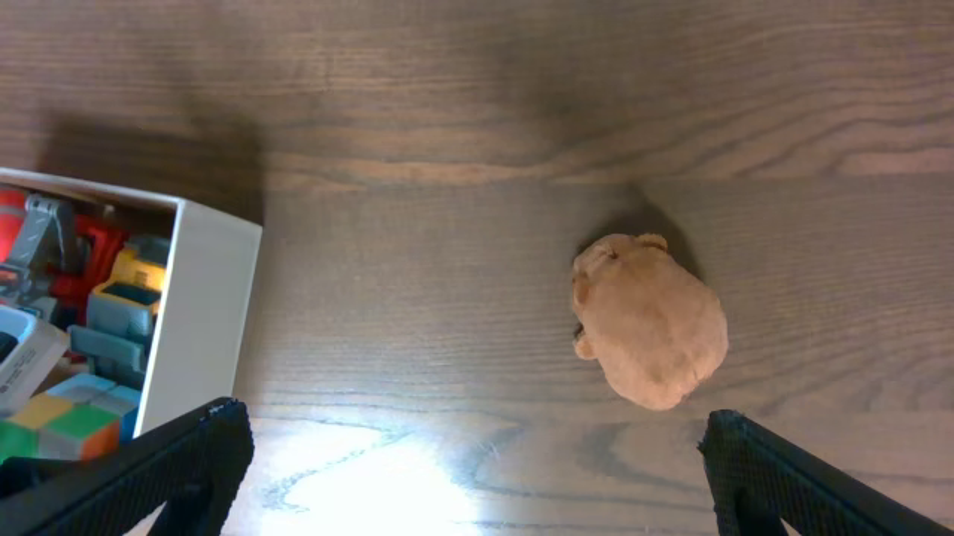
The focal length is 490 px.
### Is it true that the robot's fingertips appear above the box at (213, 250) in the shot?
No.

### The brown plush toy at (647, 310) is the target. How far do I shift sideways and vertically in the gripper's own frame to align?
Right by 0.101 metres, then down by 0.070 metres.

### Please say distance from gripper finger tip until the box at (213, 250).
0.268 metres.

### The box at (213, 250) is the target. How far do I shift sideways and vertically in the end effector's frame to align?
Left by 0.164 metres, then down by 0.046 metres.

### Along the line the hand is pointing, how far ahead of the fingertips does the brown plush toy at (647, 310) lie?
0.175 metres.

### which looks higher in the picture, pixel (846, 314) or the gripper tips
Pixel (846, 314).

